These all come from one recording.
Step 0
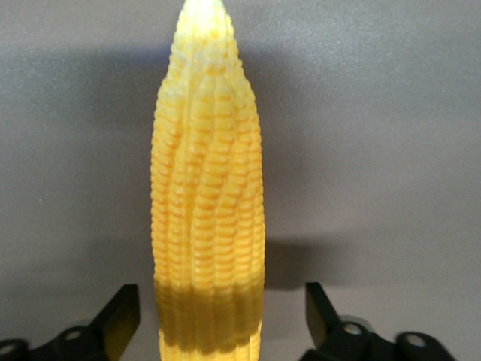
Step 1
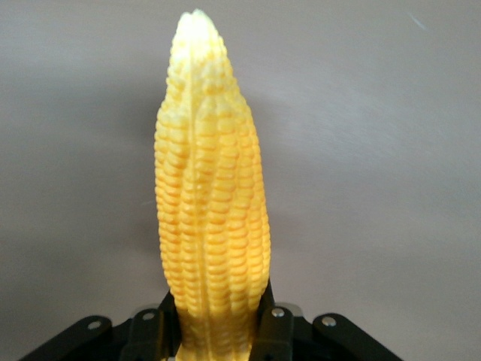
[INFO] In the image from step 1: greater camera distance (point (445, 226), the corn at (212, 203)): point (445, 226)
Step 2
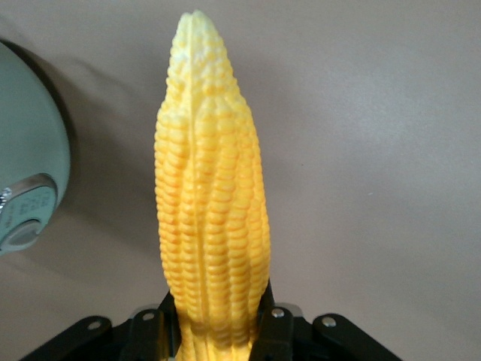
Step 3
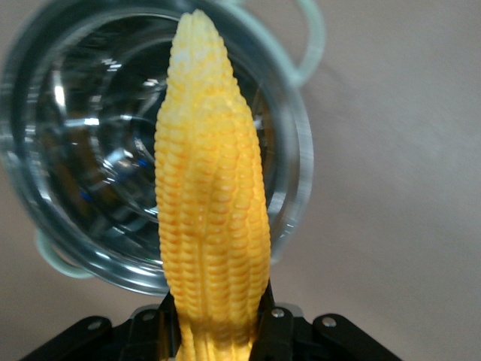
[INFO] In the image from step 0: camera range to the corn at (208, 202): 11cm
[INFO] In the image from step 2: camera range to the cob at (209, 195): 11cm
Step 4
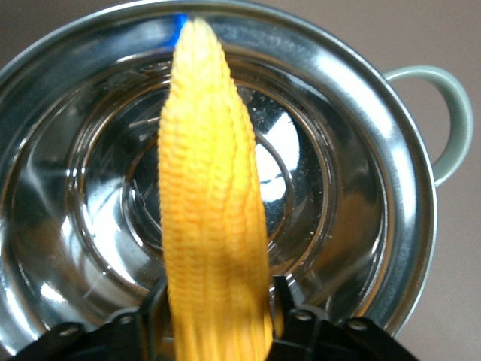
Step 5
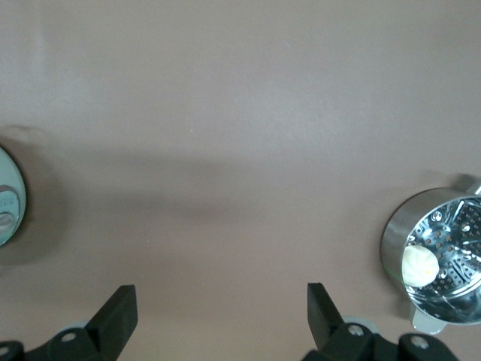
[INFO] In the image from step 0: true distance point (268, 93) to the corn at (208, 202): 6cm
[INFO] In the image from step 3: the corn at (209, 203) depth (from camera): 11cm
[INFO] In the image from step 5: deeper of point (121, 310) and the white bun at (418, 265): the white bun at (418, 265)
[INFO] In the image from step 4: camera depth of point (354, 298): 18cm
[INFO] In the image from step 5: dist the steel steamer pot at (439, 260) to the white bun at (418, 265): 8cm
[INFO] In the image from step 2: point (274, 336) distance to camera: 10cm
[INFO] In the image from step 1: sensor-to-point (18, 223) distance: 23cm
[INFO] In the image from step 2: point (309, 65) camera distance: 28cm
